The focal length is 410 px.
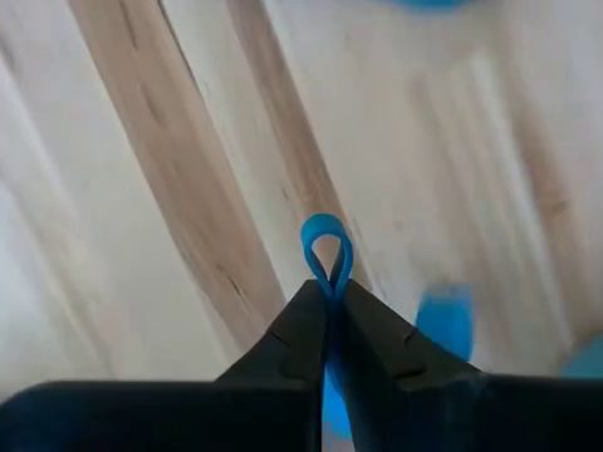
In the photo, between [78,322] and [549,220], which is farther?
[78,322]

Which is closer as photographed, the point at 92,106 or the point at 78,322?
the point at 92,106

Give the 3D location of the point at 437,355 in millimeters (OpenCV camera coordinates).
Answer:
(22, 21, 66)

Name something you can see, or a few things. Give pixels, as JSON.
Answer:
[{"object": "band", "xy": [327, 256]}]

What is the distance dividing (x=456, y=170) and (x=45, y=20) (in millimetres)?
213

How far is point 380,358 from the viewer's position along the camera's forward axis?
0.213 ft

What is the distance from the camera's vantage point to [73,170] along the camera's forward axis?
0.208 metres

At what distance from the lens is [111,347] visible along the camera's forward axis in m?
0.224

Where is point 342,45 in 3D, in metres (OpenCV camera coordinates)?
(0.019, -0.084, 0.190)

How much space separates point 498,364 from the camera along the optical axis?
0.704 ft

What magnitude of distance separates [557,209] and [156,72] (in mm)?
206

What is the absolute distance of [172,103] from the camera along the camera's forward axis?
199mm

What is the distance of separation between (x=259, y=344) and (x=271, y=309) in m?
0.149

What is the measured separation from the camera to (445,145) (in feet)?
0.642

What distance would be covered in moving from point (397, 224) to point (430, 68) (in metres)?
0.075

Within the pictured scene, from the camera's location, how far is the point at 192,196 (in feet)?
0.679

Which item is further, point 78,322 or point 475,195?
point 78,322

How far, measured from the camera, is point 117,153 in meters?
0.205
